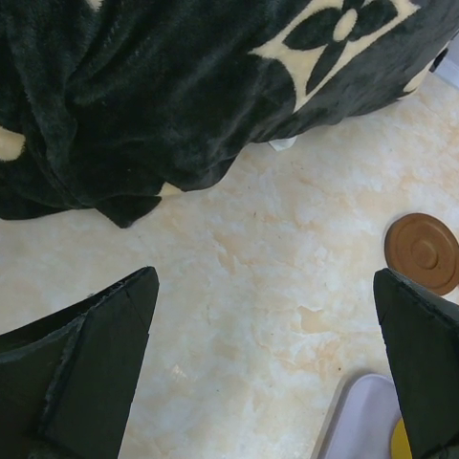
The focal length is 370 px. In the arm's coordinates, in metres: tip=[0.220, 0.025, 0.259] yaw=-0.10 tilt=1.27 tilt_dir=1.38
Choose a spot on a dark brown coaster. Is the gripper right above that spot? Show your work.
Dark brown coaster: at (422, 248)
Where the gripper would land: (199, 339)
Offset right in the picture ≈ 0.272 m
Offset up in the picture ≈ 0.119 m
Picture right, in the arm's axes = (cos(yaw), sin(yaw)) = (cos(-0.10), sin(-0.10)) = (0.995, -0.100)
Picture up, in the arm's axes = (-sin(yaw), cos(yaw)) = (0.100, 0.995)
Move = offset right × picture right + offset up × picture up = 0.272 × (0.995, -0.100) + 0.119 × (0.100, 0.995) = (0.283, 0.091) m
Goal = tip + move = (0.220, 0.025) + (0.283, 0.091) = (0.503, 0.116) m
Length of the move = √(0.283² + 0.091²) = 0.297 m
Lined up (within 0.02 m)? 0.297 ≥ 0.02, so no
